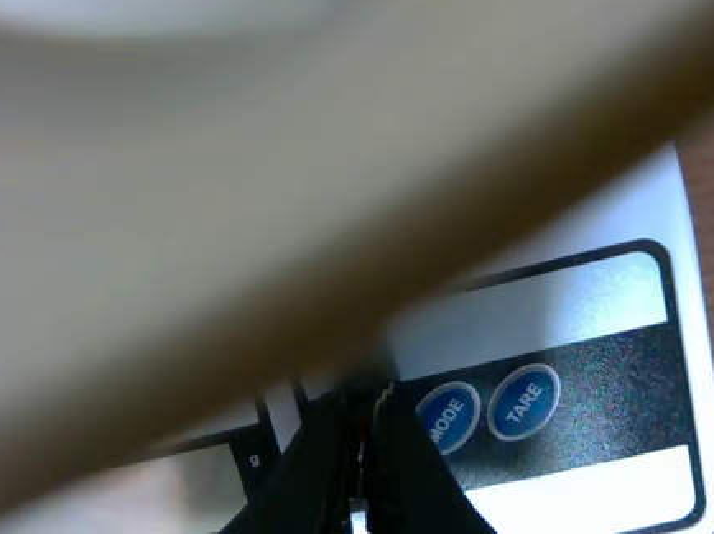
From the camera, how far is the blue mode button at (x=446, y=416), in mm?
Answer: approximately 94 mm
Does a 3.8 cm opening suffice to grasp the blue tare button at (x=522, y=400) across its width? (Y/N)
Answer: Y
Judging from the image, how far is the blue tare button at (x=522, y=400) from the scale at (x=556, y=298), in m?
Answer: approximately 0.019 m
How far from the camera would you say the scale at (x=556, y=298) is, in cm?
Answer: approximately 9.0 cm
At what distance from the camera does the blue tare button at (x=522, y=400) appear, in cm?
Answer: approximately 9.3 cm
